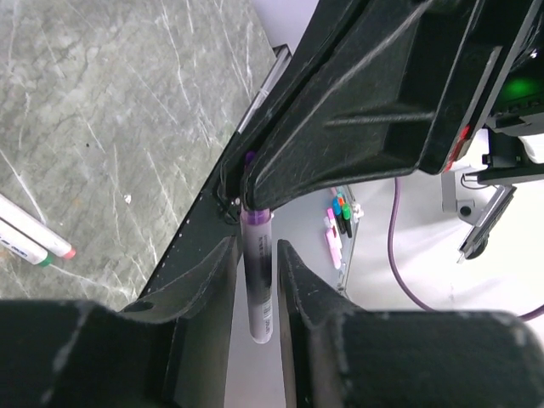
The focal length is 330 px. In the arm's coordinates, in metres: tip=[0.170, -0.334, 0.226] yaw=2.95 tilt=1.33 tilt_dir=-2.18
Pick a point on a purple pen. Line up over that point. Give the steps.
Purple pen: pixel (256, 223)
Going straight down, the gripper lands at: (35, 255)
Offset right in the image ~ -0.031 m (measured in the arm's xy plane; from this camera angle, the point appears right of the landing spot)
Offset up in the image ~ 0.004 m
Image right, in the arm's axes = (cos(yaw), sin(yaw)) = (cos(2.95), sin(2.95)) = (-0.982, 0.190)
Image up, in the arm's axes = (-sin(yaw), cos(yaw)) = (-0.190, -0.982)
Move = offset right * image right + offset up * image up = -0.031 * (-0.982, 0.190) + 0.004 * (-0.190, -0.982) = (0.030, -0.010) m
New position = tip + move = (0.170, -0.334) + (0.030, -0.010) = (0.200, -0.344) m
Length of the move = sqrt(0.030**2 + (-0.010)**2) = 0.032 m
Lined up already (within 0.02 m)? 0.032 >= 0.02, so no
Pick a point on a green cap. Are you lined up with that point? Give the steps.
Green cap: pixel (48, 259)
Going straight down, the gripper lands at: (35, 255)
Offset right in the image ~ 0.014 m
Offset up in the image ~ -0.002 m
Image right, in the arm's axes = (cos(yaw), sin(yaw)) = (cos(2.95), sin(2.95)) = (-0.982, 0.190)
Image up, in the arm's axes = (-sin(yaw), cos(yaw)) = (-0.190, -0.982)
Move = offset right * image right + offset up * image up = 0.014 * (-0.982, 0.190) + (-0.002) * (-0.190, -0.982) = (-0.013, 0.005) m
New position = tip + move = (0.170, -0.334) + (-0.013, 0.005) = (0.157, -0.329) m
Length of the move = sqrt((-0.013)**2 + 0.005**2) = 0.014 m
Lined up (within 0.02 m)? 0.014 < 0.02, so yes
